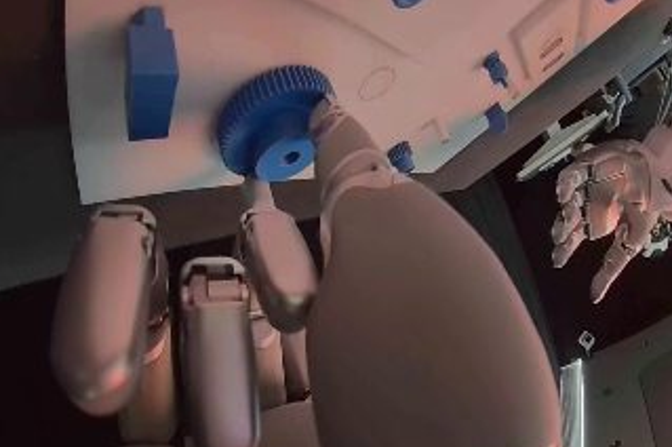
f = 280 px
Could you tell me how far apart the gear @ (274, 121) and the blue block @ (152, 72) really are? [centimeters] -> about 5.9 cm
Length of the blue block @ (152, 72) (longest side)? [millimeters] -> about 30 mm
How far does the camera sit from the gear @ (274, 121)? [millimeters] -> about 111 mm
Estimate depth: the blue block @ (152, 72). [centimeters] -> about 5.5 cm
